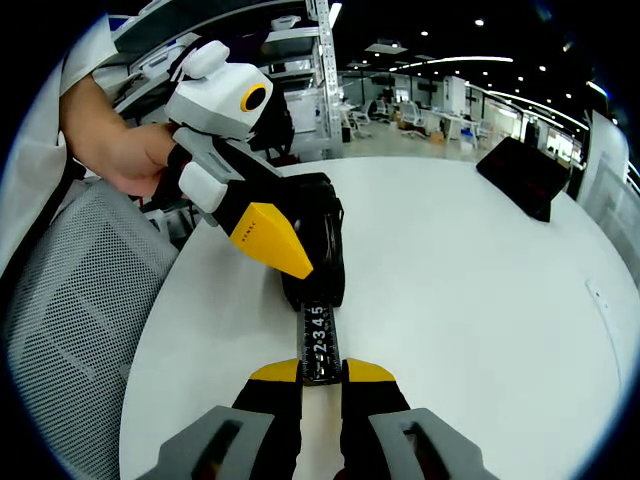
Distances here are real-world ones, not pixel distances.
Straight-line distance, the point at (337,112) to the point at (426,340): 0.885 m.
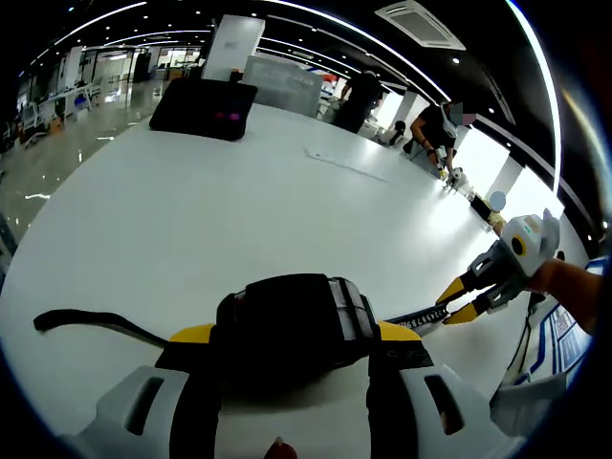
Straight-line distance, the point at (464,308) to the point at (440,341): 0.054 m.
